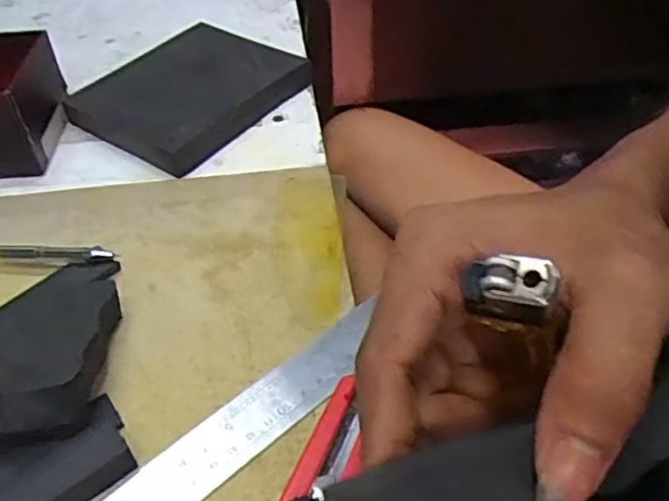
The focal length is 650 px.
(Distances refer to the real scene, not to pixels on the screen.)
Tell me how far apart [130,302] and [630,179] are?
0.251 meters

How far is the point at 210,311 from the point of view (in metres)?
0.342

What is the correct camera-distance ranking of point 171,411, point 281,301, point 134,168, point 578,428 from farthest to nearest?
point 134,168 > point 281,301 > point 171,411 > point 578,428

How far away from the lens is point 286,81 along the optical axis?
0.481 meters

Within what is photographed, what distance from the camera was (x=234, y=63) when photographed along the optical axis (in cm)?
50.9

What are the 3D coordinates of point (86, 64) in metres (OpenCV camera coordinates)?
(-0.220, -0.165, 0.577)

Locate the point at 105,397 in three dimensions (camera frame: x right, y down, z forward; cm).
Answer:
(-10.6, 6.8, 30.3)

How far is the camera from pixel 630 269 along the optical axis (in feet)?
0.533

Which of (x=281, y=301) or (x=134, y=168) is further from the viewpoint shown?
(x=134, y=168)

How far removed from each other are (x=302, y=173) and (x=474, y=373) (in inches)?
9.62

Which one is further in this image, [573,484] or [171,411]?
[171,411]

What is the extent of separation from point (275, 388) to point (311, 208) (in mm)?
132

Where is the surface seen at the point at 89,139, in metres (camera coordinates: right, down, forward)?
(-0.175, -0.079, 0.464)

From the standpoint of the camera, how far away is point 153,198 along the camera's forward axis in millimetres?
415

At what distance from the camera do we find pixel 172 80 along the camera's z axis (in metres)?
0.477

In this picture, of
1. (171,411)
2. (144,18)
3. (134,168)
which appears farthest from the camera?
(144,18)

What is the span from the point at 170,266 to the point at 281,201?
0.080 meters

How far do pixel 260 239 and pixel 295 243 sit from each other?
0.87 inches

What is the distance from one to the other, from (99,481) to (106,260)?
0.418 feet

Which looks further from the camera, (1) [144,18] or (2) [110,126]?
(1) [144,18]

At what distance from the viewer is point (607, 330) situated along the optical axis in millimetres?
156

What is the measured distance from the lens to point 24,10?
653 millimetres

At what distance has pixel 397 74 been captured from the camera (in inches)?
34.07
